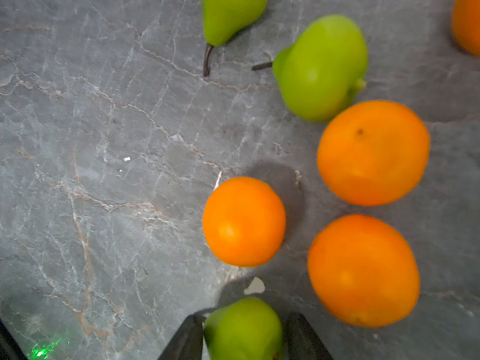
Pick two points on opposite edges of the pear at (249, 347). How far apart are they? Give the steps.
Actual span ≈ 2.8 cm
Opposite edges: (210, 358), (283, 339)
Span in the image = √((283 − 210)² + (358 − 339)²) = 75 px
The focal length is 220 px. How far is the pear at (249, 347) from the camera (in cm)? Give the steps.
Distance from the camera = focal length × actual span / span in the image = 220 × 2.8 / 75 = 8.2 cm
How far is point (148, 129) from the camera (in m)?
0.126
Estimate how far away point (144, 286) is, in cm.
12.3
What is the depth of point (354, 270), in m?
0.064
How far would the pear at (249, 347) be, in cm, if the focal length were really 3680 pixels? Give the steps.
Distance from the camera = focal length × actual span / span in the image = 3680 × 2.8 / 75 = 137.4 cm
